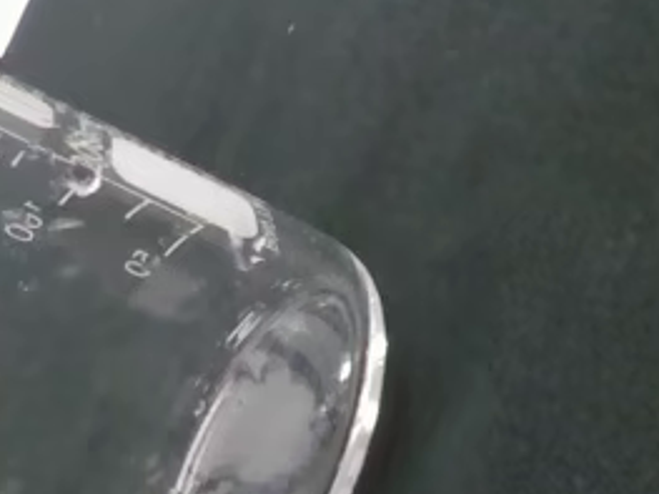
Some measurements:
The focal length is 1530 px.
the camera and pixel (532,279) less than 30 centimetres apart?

yes

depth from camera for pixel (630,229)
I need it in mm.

158 millimetres

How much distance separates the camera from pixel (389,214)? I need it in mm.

212 millimetres

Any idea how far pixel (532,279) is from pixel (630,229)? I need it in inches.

0.7 inches

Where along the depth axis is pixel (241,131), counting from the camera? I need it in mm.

283 millimetres

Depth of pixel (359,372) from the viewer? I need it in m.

0.189 metres

